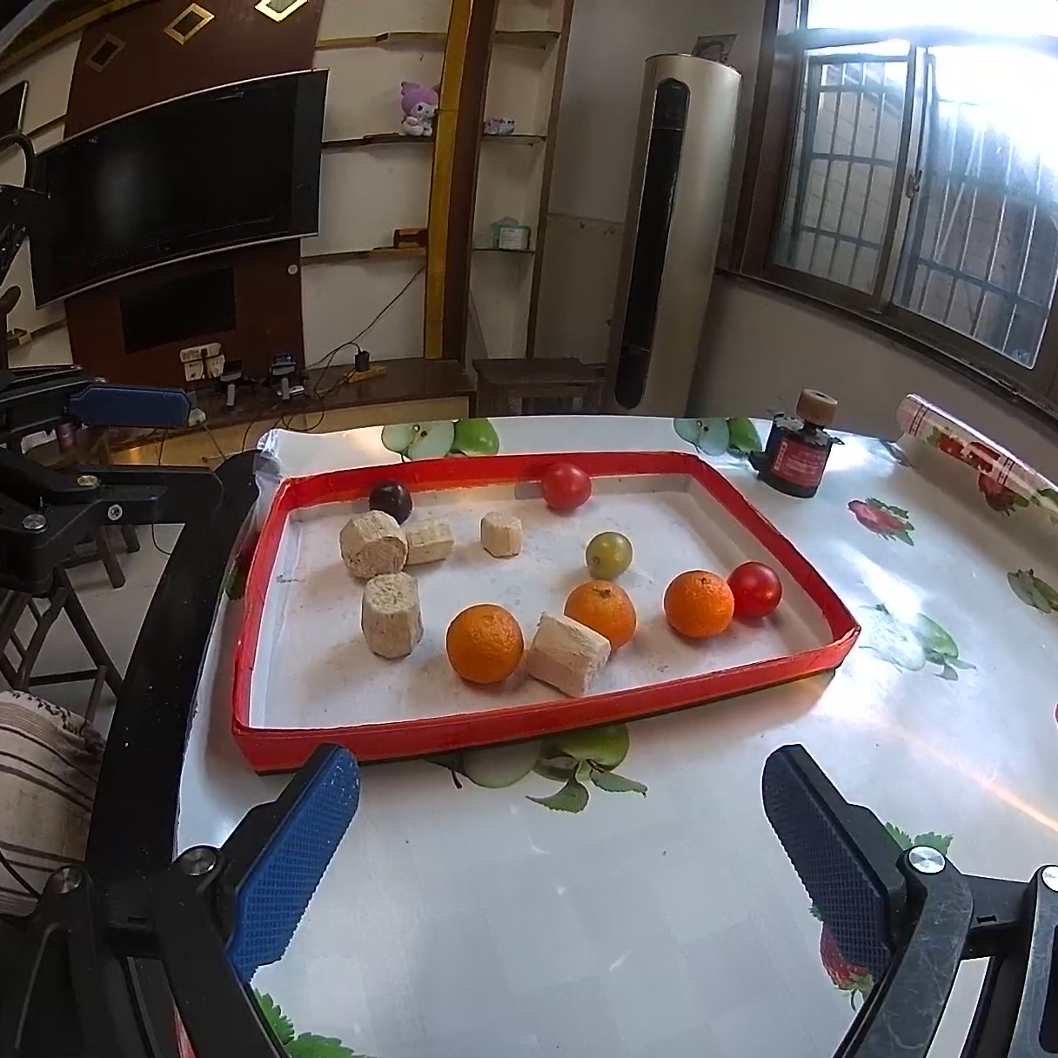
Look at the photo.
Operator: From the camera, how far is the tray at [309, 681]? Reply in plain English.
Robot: The tray at [309, 681] sits 8.9 in from the camera.
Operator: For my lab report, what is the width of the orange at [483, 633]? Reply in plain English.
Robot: From the image, the width of the orange at [483, 633] is estimated at 1.3 in.
